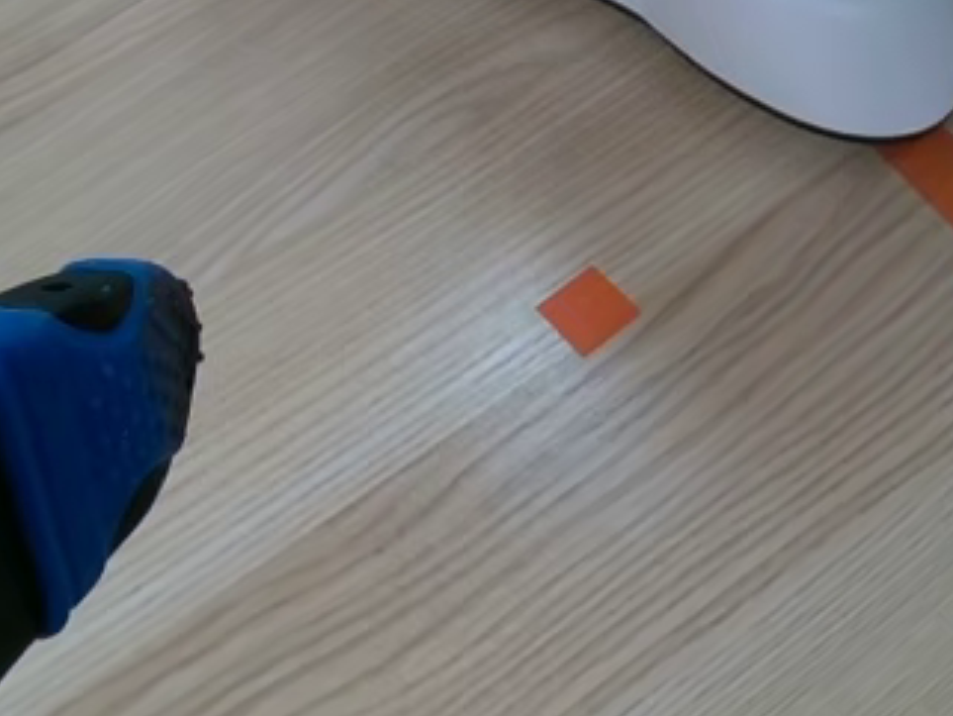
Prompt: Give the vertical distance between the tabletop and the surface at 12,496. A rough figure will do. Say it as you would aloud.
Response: one hundred ninety-five millimetres

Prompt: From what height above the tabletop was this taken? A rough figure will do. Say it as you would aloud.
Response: two hundred seventy-eight millimetres

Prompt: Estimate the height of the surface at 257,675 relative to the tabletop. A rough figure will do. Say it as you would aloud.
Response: zero millimetres

